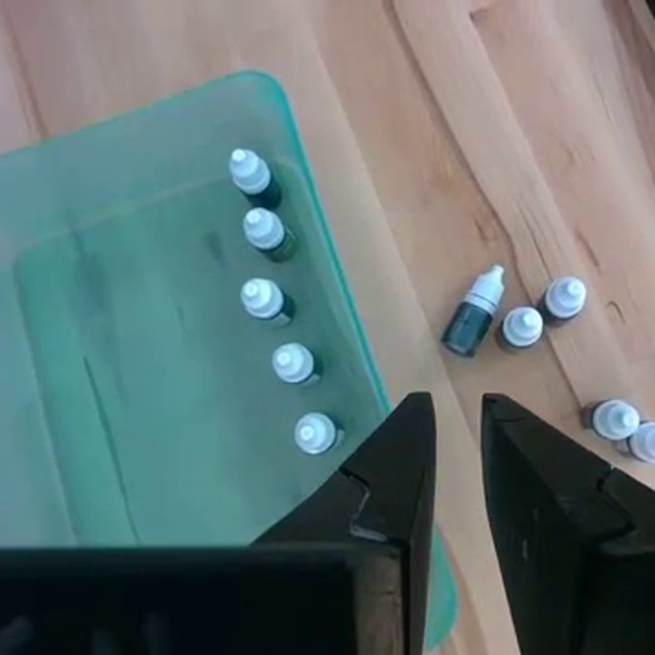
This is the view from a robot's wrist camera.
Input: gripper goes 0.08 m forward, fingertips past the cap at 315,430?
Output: No
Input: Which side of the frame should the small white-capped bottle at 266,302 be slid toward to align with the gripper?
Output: Right
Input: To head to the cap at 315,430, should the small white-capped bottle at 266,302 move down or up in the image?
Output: Down
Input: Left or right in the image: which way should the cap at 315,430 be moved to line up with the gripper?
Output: Right
